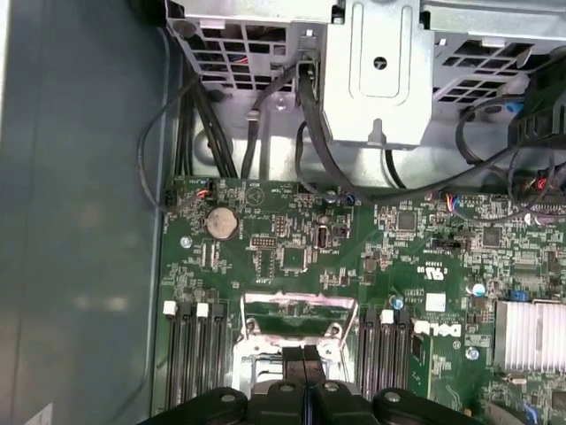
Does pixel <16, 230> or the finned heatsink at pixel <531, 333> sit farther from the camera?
The finned heatsink at pixel <531, 333>
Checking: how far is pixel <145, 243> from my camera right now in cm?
21.3 centimetres
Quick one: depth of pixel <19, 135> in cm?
10.4 centimetres
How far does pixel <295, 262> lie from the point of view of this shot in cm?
23.4 centimetres
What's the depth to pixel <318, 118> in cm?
16.4 centimetres
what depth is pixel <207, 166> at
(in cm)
25.1 centimetres
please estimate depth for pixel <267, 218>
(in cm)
23.4 centimetres
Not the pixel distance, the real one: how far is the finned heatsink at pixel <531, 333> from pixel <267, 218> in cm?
18.4 centimetres
